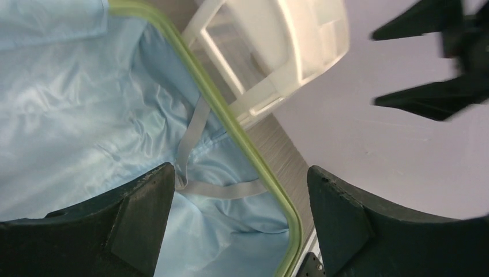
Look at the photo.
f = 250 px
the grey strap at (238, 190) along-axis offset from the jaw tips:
107 mm
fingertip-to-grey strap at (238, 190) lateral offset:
7 mm left
